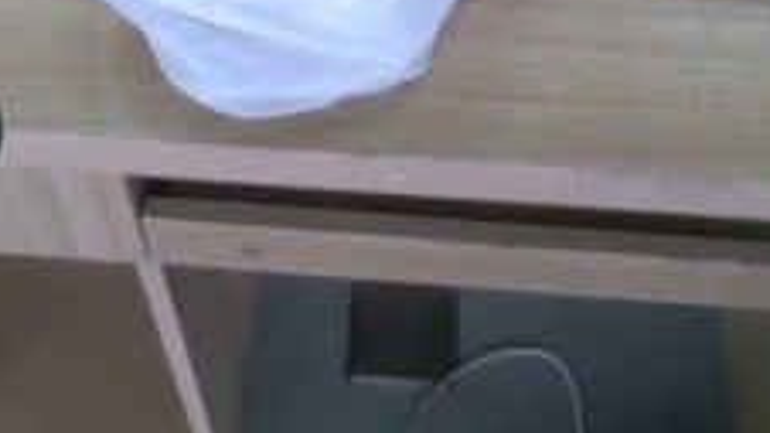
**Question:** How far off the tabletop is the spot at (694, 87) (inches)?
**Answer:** 0.0 inches

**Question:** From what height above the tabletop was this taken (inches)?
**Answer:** 15.8 inches

